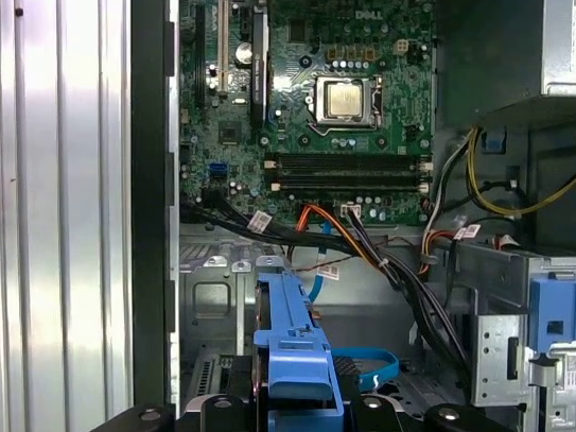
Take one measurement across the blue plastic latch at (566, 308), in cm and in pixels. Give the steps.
True span ≈ 3.9 cm
Endpoints: (566, 280), (566, 342)
Apparent span = 342 - 280 = 62 px
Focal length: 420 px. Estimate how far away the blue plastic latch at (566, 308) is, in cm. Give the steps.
Distance from the camera = focal length · true span / apparent span = 420 · 3.9 / 62 = 26.4 cm
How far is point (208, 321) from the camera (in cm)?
42.1
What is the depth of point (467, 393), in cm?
29.6
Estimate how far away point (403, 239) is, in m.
0.416
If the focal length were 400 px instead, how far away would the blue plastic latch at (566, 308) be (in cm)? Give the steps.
Distance from the camera = focal length · true span / apparent span = 400 · 3.9 / 62 = 25.2 cm
